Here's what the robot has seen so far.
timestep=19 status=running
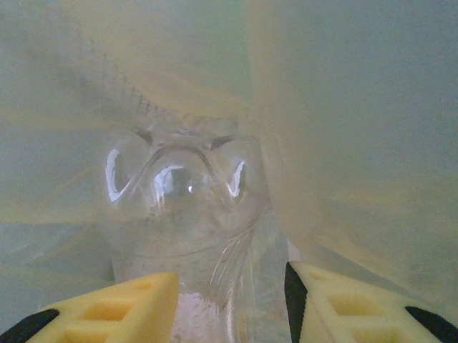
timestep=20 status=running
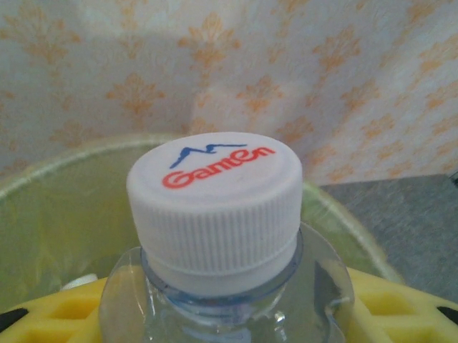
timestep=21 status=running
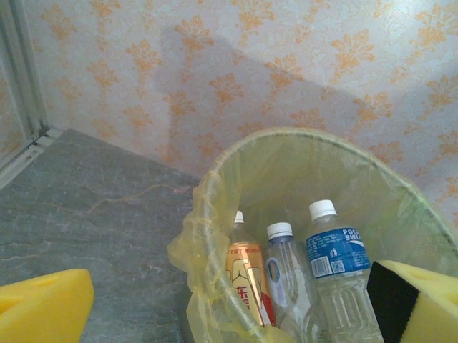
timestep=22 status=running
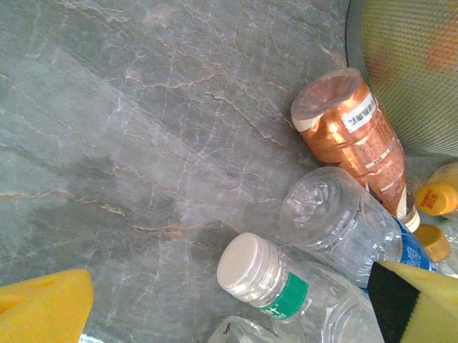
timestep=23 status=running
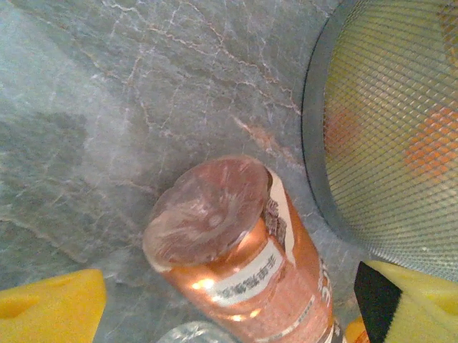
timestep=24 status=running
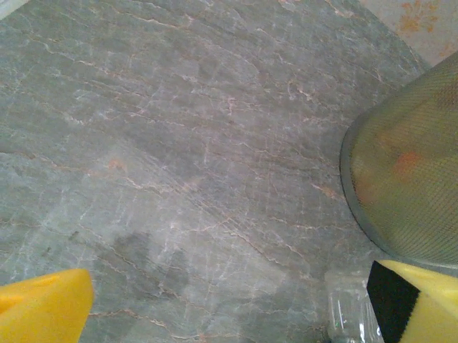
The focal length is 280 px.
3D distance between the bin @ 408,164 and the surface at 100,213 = 29.3 cm.
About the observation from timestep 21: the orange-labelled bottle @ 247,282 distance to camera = 31.7 cm.
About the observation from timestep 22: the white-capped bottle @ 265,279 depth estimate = 17.1 cm.
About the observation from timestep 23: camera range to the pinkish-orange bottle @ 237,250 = 8.7 cm.
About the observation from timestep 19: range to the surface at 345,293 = 7.0 cm.
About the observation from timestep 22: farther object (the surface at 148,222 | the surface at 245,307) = The surface at 245,307.
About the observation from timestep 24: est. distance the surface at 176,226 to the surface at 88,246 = 7.9 cm.
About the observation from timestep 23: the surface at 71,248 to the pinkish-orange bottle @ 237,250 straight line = 7.6 cm.
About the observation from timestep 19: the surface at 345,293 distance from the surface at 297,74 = 22.2 cm.
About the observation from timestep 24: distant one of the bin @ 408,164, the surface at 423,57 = The surface at 423,57.
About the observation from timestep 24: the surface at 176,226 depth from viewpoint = 27.3 cm.
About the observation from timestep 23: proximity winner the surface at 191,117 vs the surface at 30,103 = The surface at 30,103.
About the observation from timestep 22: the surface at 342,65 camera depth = 25.8 cm.
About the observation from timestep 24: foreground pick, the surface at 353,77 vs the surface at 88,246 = The surface at 88,246.
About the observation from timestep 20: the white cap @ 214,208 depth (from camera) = 5.6 cm.
